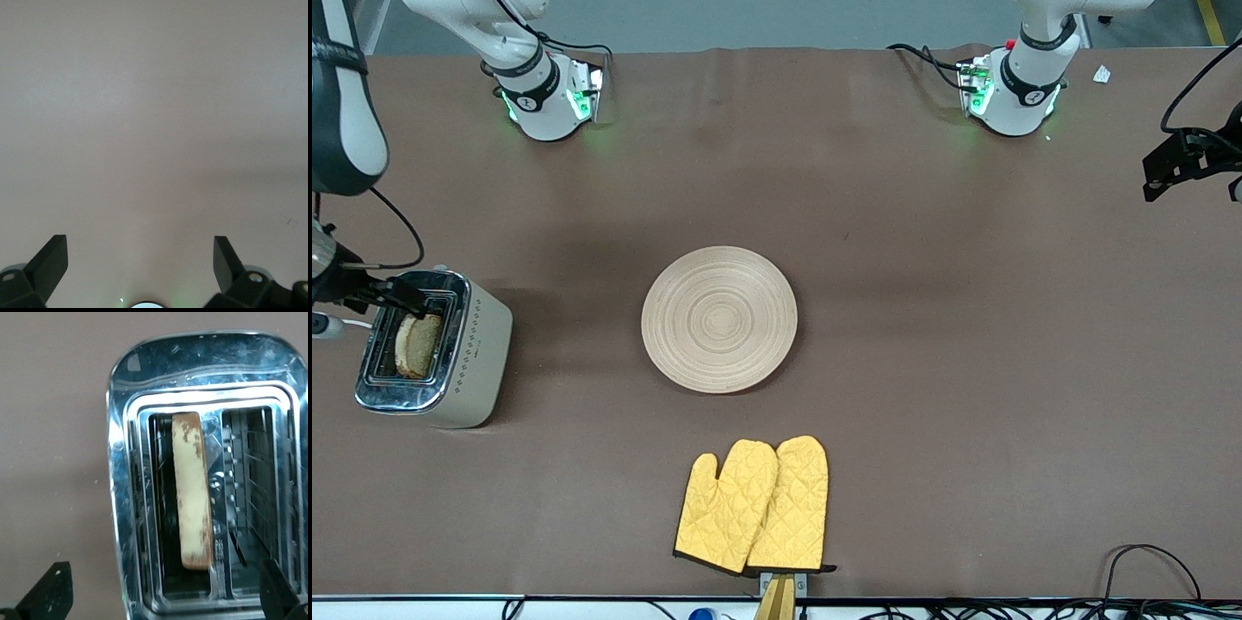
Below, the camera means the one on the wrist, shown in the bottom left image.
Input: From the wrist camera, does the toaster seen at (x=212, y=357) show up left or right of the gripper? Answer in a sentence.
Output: With respect to the fingers, the toaster seen at (x=212, y=357) is located on the right.
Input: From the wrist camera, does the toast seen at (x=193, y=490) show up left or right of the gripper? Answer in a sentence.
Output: With respect to the fingers, the toast seen at (x=193, y=490) is located on the right.
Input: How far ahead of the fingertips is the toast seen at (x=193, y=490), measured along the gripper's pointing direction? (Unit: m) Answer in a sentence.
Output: Ignoring sideways offset, the toast seen at (x=193, y=490) is ahead of the fingertips along the tool axis by 0.04 m.
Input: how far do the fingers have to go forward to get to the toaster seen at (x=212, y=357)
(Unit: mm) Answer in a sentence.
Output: The axial distance from the jaws to the toaster seen at (x=212, y=357) is 70 mm.
